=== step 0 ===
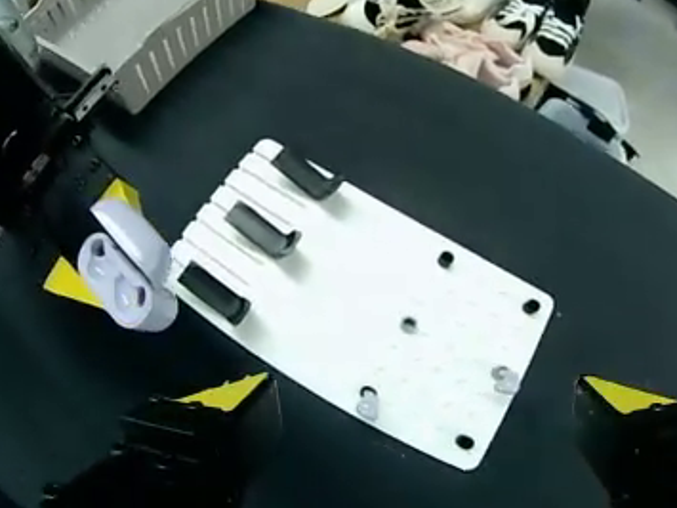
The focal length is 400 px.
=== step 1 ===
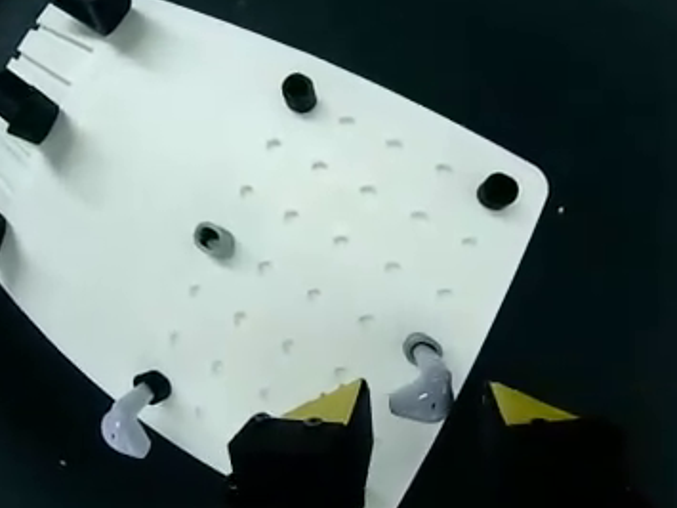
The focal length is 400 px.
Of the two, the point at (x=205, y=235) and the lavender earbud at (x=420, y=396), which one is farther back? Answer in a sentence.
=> The point at (x=205, y=235) sits farther back.
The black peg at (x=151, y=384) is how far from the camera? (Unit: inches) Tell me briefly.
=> About 5.1 in.
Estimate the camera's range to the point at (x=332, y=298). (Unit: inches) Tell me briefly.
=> 5.4 in, roughly.
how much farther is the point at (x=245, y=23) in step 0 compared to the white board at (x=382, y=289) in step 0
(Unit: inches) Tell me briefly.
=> Looks like 5.3 in.
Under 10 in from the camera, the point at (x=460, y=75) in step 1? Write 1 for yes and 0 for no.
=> 1
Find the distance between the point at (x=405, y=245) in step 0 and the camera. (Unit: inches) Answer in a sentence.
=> It's about 12.6 in away.
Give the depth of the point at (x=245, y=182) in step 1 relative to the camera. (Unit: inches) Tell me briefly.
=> Maybe 5.7 in.
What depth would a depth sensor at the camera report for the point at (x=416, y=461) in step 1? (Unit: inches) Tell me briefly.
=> Maybe 5.2 in.
